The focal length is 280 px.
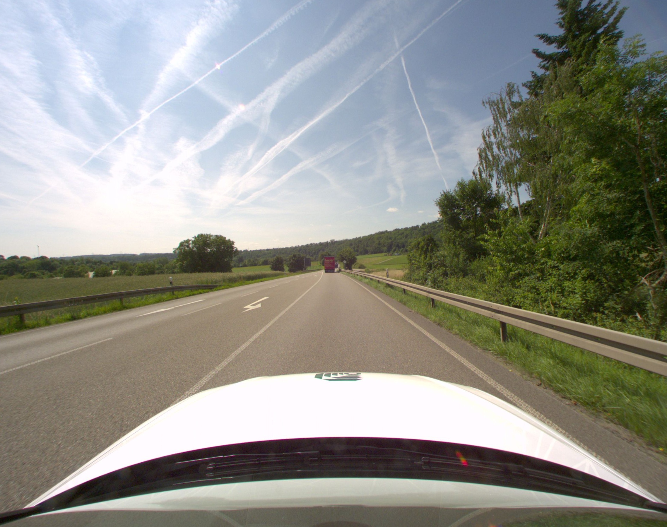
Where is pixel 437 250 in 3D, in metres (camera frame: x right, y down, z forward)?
(8.72, -1.09, 23.99)

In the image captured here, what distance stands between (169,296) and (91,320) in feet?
21.8

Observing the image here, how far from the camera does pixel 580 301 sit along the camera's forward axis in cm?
781

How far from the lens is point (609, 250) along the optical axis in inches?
284

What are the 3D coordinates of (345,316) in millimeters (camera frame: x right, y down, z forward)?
(352, 1579, 8511)

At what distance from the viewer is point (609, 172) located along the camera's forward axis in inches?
277

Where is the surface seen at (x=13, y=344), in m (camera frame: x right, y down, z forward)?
(-7.47, 1.87, 6.62)

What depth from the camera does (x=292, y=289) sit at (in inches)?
769

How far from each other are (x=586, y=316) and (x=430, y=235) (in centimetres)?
1616

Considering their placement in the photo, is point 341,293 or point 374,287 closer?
point 341,293

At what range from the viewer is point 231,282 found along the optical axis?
1030 inches

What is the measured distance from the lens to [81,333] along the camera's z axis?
7606mm

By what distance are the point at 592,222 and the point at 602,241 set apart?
0.81 meters

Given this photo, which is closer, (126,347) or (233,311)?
(126,347)

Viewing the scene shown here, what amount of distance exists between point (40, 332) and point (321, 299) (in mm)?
9114

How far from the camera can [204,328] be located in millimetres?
7317

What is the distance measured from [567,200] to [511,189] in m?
3.31

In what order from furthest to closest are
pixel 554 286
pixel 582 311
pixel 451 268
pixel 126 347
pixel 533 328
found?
pixel 451 268 → pixel 554 286 → pixel 582 311 → pixel 126 347 → pixel 533 328

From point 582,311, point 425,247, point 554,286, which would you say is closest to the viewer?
point 582,311

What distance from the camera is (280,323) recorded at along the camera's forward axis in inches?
304

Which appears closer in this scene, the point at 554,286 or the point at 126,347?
the point at 126,347

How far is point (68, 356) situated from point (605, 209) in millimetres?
13218

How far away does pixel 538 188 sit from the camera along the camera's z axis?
1302 cm
